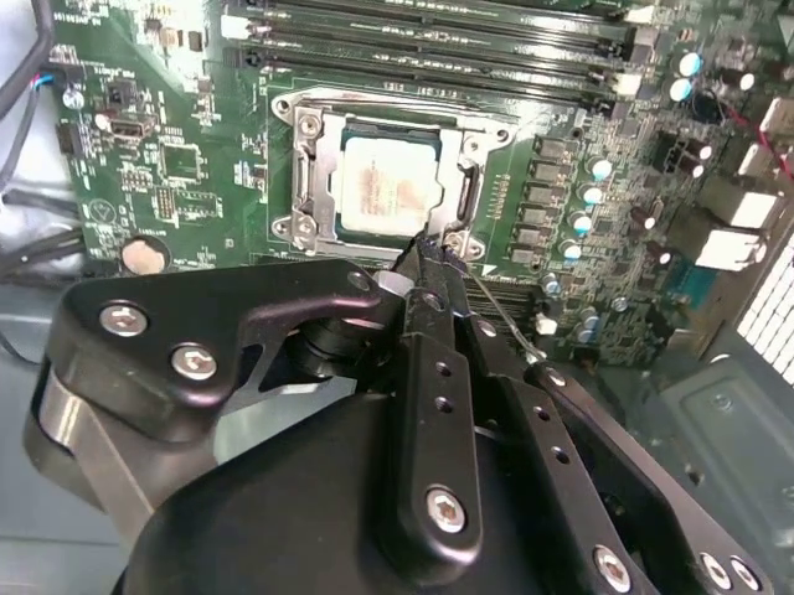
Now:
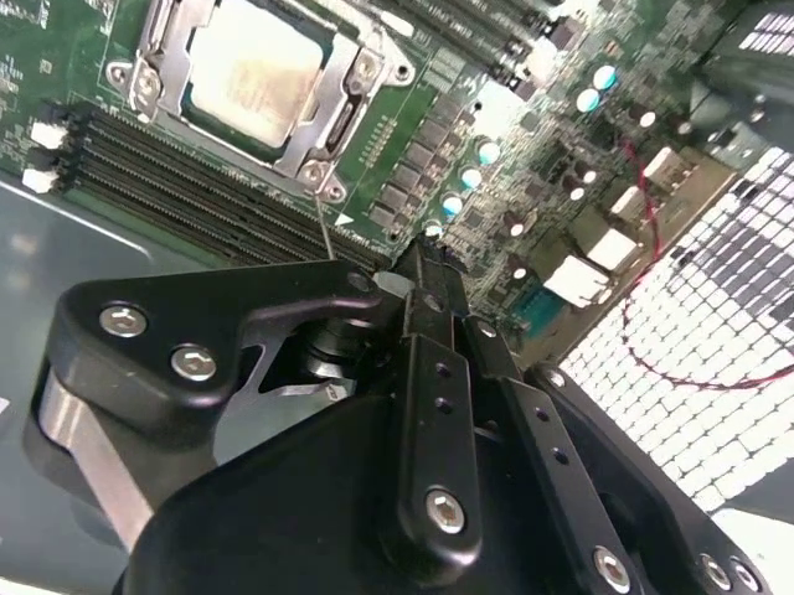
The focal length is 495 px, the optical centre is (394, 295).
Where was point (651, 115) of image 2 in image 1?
[749, 76]
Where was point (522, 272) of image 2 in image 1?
[667, 256]
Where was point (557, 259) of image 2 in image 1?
[700, 236]
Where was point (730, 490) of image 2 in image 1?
out of view
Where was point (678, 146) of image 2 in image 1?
[785, 89]
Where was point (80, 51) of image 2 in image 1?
[249, 222]
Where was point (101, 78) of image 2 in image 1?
[269, 235]
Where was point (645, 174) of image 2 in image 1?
[762, 129]
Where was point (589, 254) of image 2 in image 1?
[732, 222]
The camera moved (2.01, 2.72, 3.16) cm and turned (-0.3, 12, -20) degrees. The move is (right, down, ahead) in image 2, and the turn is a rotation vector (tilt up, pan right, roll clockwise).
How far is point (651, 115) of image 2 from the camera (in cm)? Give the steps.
Same point in image 1: (749, 76)
Lens distortion: small
Without the rotation = (749, 76) rotated by (0.3, -12, 20) degrees = (658, 202)
Shift in y = 202 - 115 = 87 px
Pixels from centre = 202 - 295 = -93 px
Depth = (focal length * move down - pixels from centre * move ahead) / shift = (495 * 2.72 - (-93) * 3.16) / 87 = (1346.4 - (-293.88)) / 87 = 1640.28 / 87 = 18.9 cm
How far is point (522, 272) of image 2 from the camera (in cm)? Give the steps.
Same point in image 1: (667, 256)
Lens distortion: small
Without the rotation = (667, 256) rotated by (0.3, -12, 20) degrees = (544, 327)
Shift in y = 327 - 272 = 55 px
Pixels from centre = 327 - 295 = 32 px
Depth = (focal length * move down - pixels from centre * move ahead) / shift = (495 * 2.72 - 32 * 3.16) / 55 = (1346.4 - 101.12) / 55 = 1245.28 / 55 = 22.6 cm
